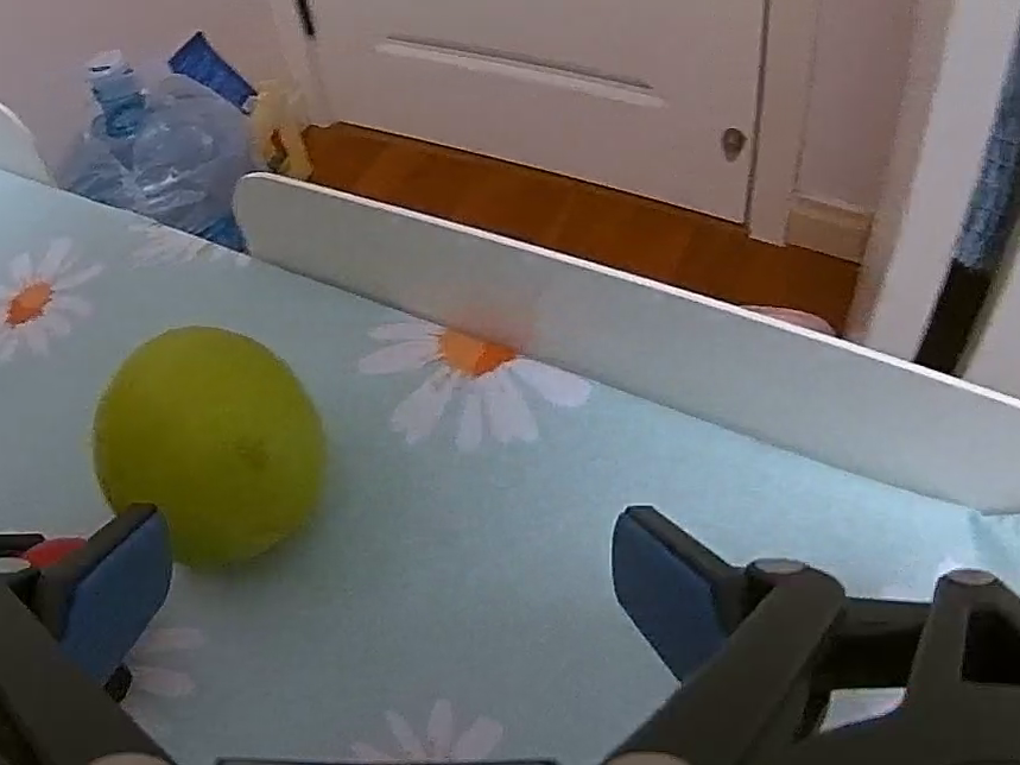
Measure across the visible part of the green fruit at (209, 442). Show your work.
Actual span ≈ 5.2 cm
Endpoints: (118, 370), (305, 519)
Span in the image = √((305 − 118)² + (519 − 370)²) = 239 px
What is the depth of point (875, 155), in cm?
103.8
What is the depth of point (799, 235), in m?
1.20
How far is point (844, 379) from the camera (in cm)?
17.0
